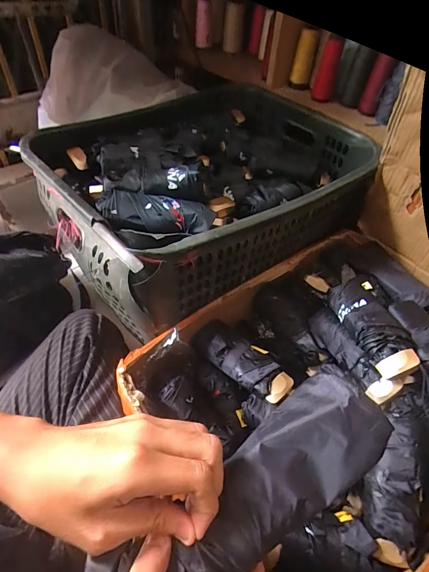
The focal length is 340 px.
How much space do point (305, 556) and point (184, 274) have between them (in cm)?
37.9

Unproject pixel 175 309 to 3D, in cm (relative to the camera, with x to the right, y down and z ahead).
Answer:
(-6.0, 3.6, 51.8)

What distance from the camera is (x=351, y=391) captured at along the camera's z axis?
0.244 m

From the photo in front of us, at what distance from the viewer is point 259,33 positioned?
2.875ft

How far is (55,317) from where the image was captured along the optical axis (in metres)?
0.585

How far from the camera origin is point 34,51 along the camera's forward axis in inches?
31.45

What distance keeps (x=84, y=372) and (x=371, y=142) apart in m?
0.635

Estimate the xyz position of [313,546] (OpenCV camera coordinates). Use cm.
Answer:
(11.9, 31.4, 40.4)

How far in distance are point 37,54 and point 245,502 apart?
101.9 cm

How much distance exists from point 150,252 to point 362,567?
456 mm

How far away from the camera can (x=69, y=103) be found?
2.550 feet

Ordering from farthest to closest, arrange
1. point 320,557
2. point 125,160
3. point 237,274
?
point 237,274 > point 125,160 > point 320,557

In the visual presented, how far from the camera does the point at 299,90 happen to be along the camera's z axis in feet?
2.437

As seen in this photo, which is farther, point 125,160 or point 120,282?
point 125,160

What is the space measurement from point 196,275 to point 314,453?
31.0 centimetres

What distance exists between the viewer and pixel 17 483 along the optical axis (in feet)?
0.647

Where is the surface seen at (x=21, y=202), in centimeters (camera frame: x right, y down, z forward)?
(-50.4, -21.7, 87.8)

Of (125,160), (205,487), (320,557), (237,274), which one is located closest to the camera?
(205,487)

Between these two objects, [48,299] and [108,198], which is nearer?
[108,198]

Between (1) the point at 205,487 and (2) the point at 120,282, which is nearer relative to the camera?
(1) the point at 205,487

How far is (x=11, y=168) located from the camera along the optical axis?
1076mm

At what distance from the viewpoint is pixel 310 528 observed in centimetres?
41.1

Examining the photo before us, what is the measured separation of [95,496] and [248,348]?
0.364 metres
